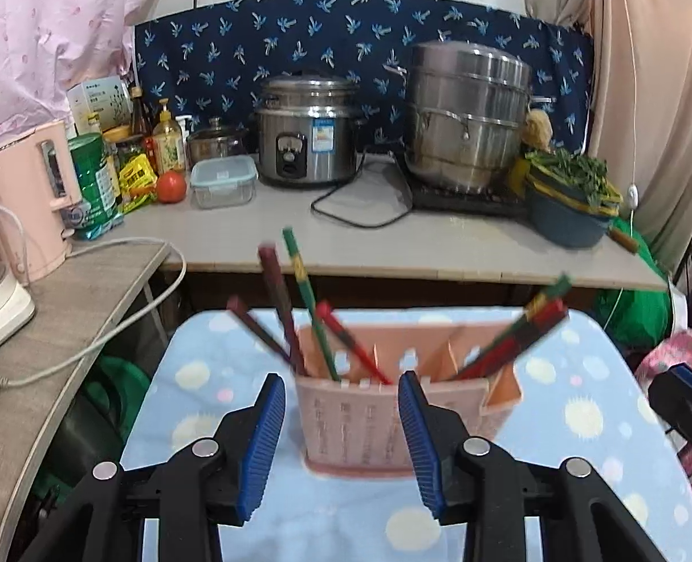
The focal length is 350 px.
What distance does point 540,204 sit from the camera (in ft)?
2.14

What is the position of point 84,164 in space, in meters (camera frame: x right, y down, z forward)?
(-0.502, -0.228, 0.508)

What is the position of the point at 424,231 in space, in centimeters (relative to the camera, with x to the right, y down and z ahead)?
(15.1, -9.6, 65.4)

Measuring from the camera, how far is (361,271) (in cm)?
54.5

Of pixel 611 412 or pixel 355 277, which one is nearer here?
pixel 611 412

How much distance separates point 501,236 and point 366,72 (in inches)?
23.88

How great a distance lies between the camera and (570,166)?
57.5 cm

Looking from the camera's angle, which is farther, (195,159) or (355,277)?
(195,159)

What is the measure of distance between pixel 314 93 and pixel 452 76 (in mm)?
292

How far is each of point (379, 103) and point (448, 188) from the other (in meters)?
0.42

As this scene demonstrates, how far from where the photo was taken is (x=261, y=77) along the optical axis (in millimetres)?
890

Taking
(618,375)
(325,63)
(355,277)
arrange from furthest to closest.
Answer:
(325,63)
(355,277)
(618,375)

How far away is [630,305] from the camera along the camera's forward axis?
70.7 centimetres

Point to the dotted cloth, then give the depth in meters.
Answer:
(595, 421), 0.330 meters

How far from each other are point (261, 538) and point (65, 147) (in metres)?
0.61

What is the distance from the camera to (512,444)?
0.32m

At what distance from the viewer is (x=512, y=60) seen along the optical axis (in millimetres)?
537

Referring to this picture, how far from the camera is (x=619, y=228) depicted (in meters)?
0.90
